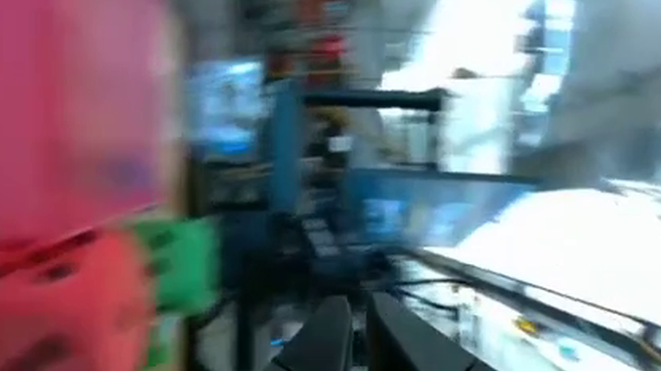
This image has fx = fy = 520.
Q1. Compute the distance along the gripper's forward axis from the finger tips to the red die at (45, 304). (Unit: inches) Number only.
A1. 4.6

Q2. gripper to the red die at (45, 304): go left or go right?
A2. left

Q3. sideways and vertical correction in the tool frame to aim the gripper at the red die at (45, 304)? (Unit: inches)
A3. left 5.4 and down 2.5

